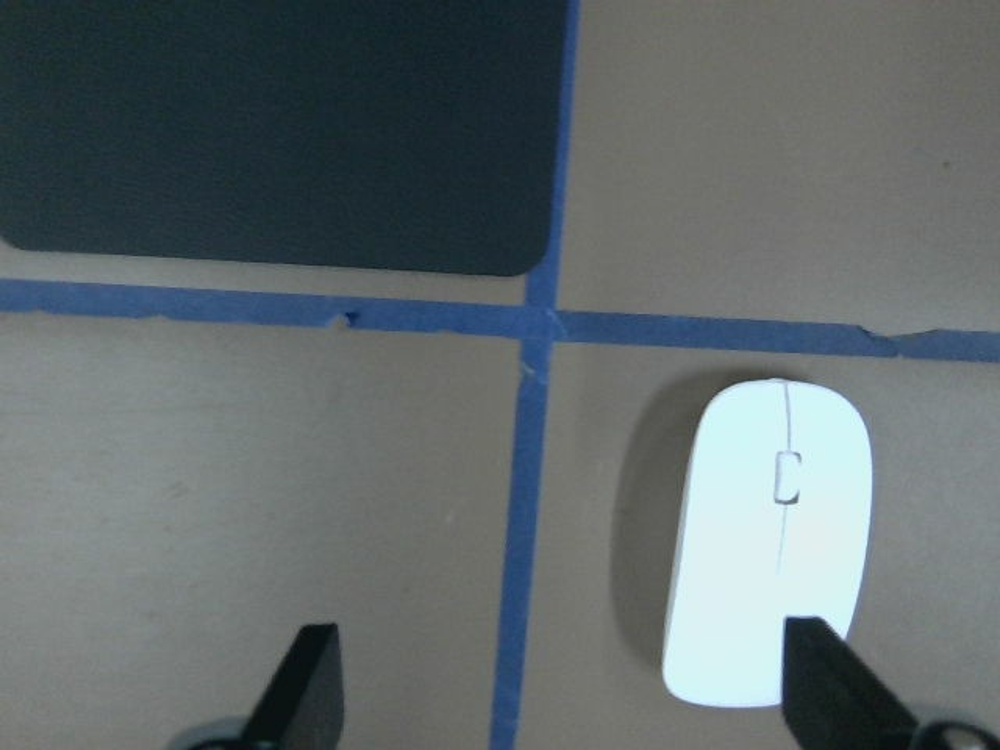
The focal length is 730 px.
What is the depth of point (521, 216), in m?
0.219
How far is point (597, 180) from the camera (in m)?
0.218
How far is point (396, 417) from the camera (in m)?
0.232
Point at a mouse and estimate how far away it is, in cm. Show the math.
Position in the image: (775, 507)
Endpoints: (749, 706), (794, 381)
Size in the image = √((794 - 749)² + (706 - 381)²) = 328 px
Actual size ≈ 10.7 cm
Distance = focal length × actual size / size in the image = 730 × 10.7 / 328 = 23.8 cm
